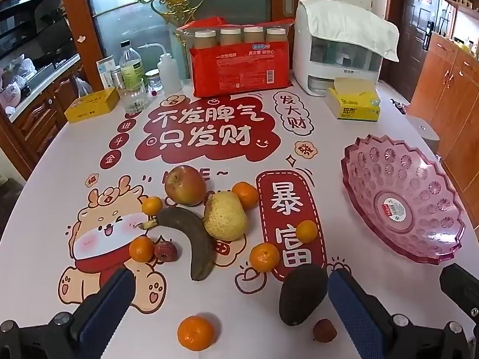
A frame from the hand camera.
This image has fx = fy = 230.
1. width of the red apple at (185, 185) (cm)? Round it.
7 cm
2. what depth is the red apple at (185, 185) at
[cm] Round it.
35 cm
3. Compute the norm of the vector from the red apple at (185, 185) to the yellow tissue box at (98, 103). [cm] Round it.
51 cm
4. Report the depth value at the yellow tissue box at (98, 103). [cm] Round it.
60 cm
